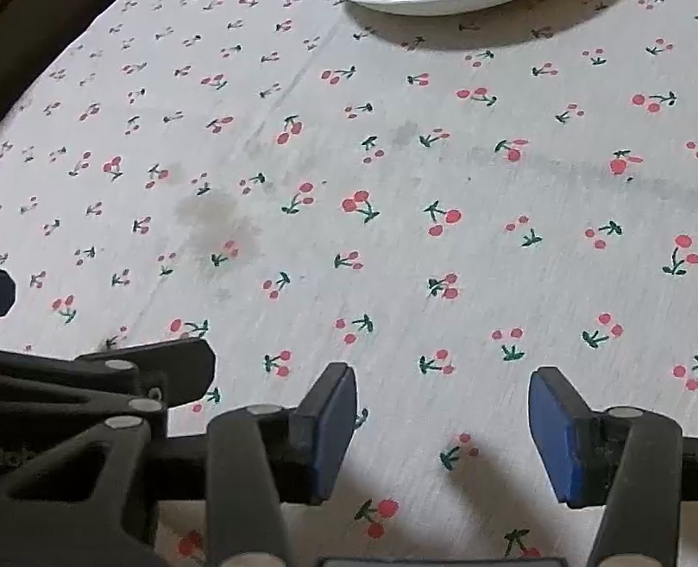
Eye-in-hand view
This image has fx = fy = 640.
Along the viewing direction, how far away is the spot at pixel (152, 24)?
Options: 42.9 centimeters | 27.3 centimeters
42.9 centimeters

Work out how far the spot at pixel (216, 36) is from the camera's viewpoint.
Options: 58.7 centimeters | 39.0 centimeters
39.0 centimeters

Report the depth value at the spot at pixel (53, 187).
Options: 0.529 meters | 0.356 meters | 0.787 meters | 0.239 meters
0.356 meters

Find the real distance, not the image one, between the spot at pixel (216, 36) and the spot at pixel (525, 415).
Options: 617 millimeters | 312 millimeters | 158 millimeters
312 millimeters

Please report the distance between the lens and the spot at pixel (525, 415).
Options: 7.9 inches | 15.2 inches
7.9 inches

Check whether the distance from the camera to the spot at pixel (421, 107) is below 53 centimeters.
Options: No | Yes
Yes

